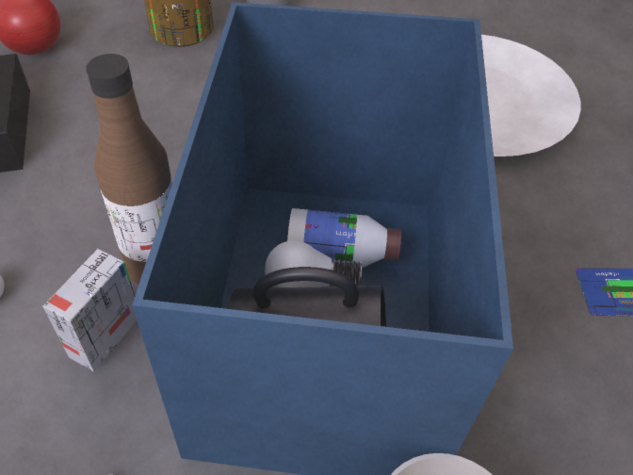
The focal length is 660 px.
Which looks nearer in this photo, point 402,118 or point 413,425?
point 413,425

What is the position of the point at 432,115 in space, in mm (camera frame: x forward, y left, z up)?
(604, -105, 111)

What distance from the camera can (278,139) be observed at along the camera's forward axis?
644mm

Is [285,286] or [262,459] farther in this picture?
[285,286]

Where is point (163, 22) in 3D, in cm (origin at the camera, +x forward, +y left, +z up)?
(83.3, 19.6, 27.6)

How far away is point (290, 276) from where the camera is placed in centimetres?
46.0

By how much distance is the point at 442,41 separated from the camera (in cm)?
54.5

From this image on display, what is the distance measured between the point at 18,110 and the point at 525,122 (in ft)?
1.918

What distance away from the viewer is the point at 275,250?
548 millimetres

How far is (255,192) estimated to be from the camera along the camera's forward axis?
69.9cm

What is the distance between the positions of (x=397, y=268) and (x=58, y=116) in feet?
1.452

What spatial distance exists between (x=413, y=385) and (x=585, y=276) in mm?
337

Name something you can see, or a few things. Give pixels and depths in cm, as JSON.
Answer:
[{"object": "bottle", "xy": [345, 236], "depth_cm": 60.6}]

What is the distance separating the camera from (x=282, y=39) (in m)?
0.556

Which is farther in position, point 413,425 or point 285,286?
point 285,286

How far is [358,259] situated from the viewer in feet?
2.009

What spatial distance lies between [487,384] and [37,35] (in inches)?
27.68

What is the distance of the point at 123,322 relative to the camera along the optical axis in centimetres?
57.4
